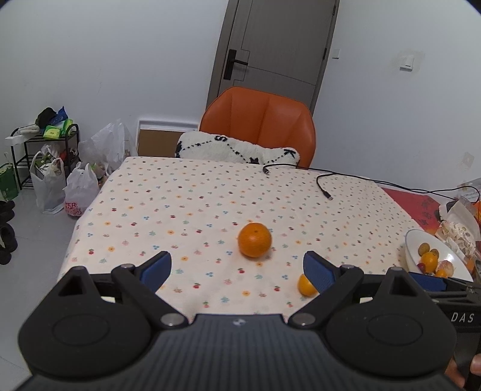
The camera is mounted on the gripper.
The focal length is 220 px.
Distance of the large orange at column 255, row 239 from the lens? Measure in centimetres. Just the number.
25.7

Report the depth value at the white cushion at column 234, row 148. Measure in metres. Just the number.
0.841

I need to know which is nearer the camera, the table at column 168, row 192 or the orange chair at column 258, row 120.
table

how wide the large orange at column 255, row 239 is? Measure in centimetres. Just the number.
4.1

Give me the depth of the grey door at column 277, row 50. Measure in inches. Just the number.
55.6

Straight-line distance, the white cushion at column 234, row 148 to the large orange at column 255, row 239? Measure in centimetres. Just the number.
63.3

